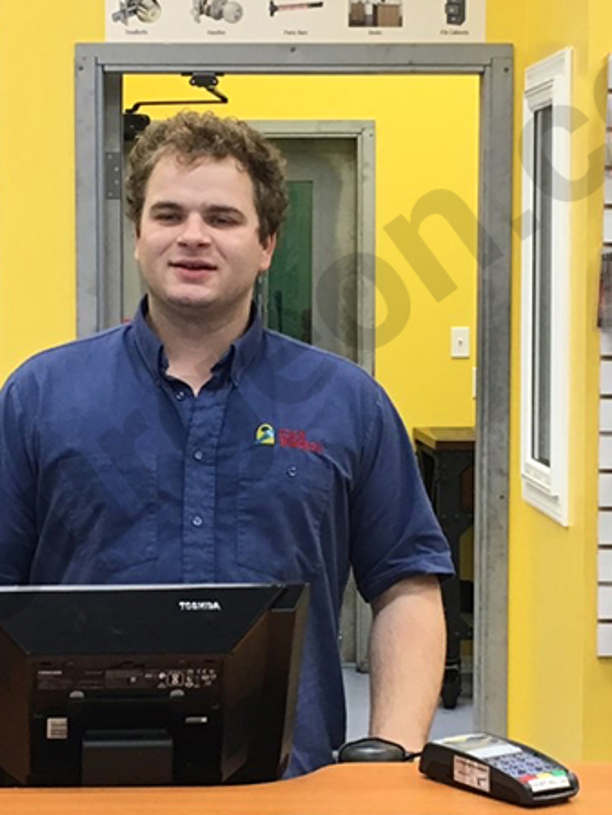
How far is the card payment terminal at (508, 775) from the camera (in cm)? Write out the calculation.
Edge pixels: (424, 747), (578, 793)
Physical span: about 18.4 cm
Span in pixels = sqrt((578 - 424)^2 + (793 - 747)^2) = 161 px
Focal length: about 1610 px
Depth = focal length * physical span / span in pixels = 1610 * 18.4 / 161 = 184.0 cm
